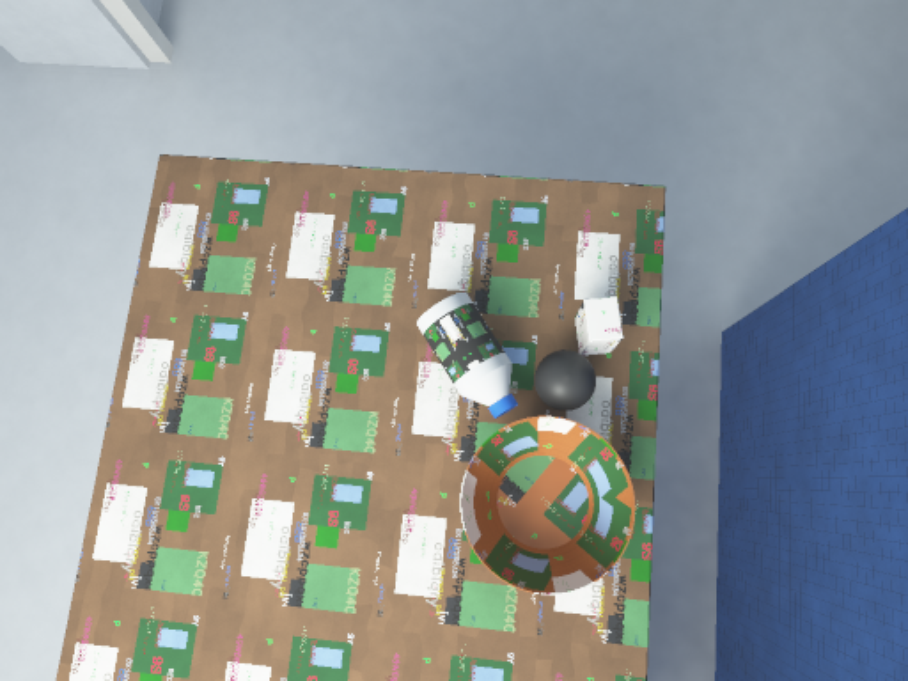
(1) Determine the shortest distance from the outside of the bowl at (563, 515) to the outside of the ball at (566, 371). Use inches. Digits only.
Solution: 0.8
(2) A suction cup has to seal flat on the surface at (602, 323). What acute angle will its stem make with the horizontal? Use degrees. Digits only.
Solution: 90
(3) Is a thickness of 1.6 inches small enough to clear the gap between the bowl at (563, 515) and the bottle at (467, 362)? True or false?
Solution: false
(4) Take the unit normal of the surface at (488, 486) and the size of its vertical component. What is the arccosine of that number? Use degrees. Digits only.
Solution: 56
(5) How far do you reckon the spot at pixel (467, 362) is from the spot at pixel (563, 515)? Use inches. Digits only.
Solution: 7.8
